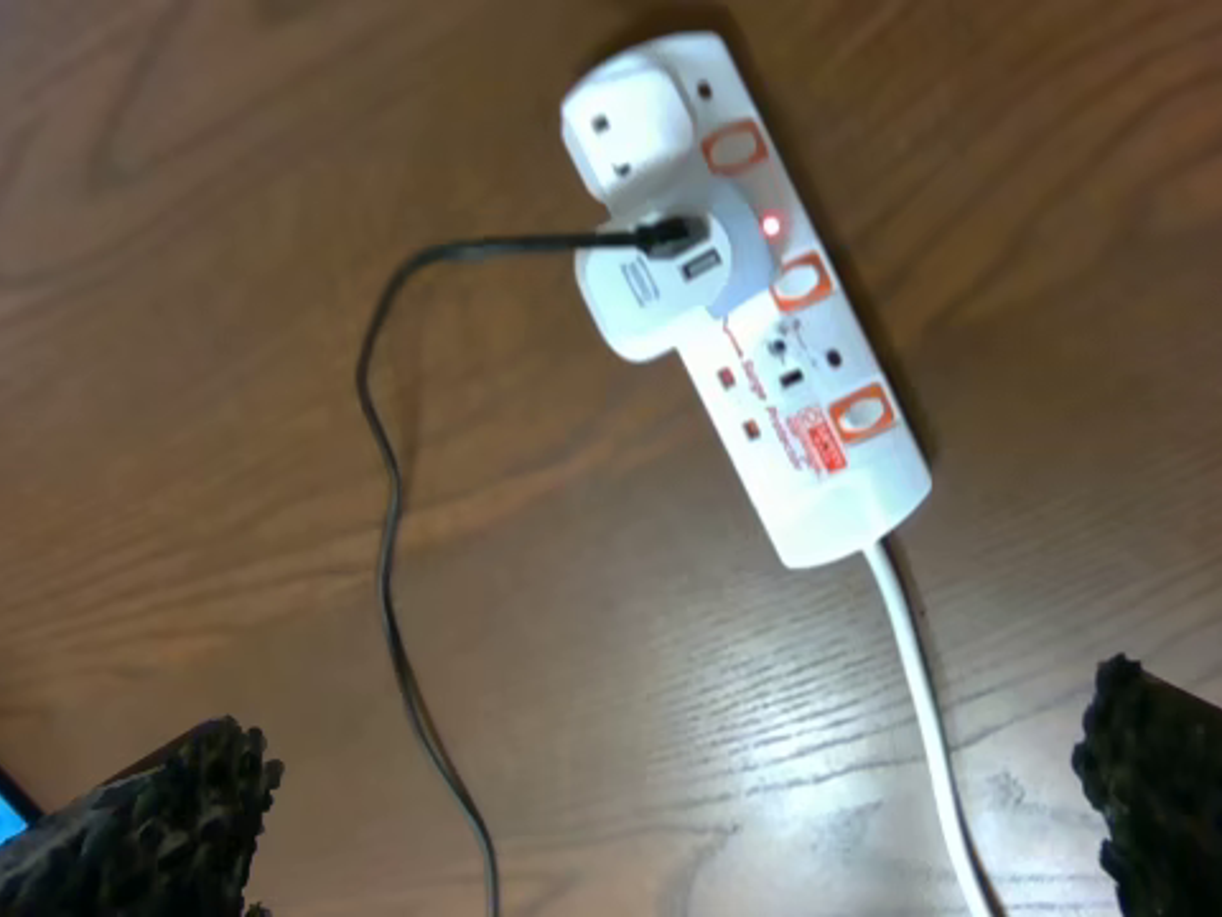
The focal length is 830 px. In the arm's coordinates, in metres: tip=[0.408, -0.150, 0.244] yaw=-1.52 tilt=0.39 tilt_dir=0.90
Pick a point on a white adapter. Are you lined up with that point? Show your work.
White adapter: pixel (739, 304)
Where the gripper would land: (819, 446)
Error right in the image ≈ -0.028 m
Error up in the image ≈ 0.053 m
Image right, in the arm's axes = (cos(yaw), sin(yaw)) = (cos(-1.52), sin(-1.52)) = (0.051, -0.999)
Image up, in the arm's axes = (-sin(yaw), cos(yaw)) = (0.999, 0.051)
Move = error right × image right + error up × image up = -0.028 × (0.051, -0.999) + 0.053 × (0.999, 0.051) = (0.052, 0.031) m
New position = tip + move = (0.408, -0.150) + (0.052, 0.031) = (0.460, -0.119) m
Length of the move = √(0.052² + 0.031²) = 0.061 m
Lined up (within 0.02 m)? 0.061 ≥ 0.02, so no
